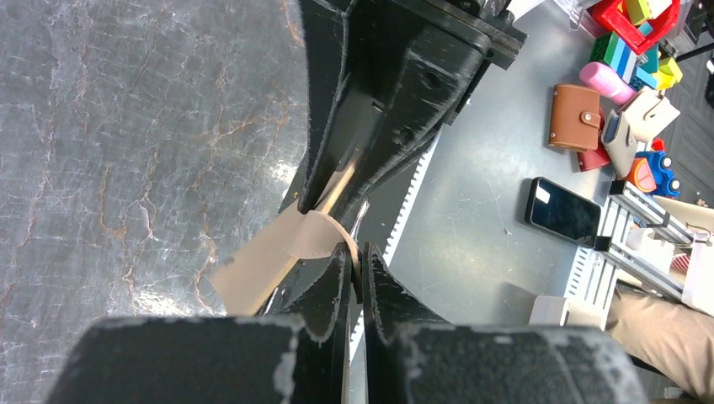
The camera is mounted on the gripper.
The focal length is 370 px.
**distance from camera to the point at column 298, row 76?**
44.4 centimeters

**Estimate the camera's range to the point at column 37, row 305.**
33.7 centimeters

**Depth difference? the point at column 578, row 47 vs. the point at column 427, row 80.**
52.7 centimeters

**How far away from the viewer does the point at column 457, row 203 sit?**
53.4 centimeters

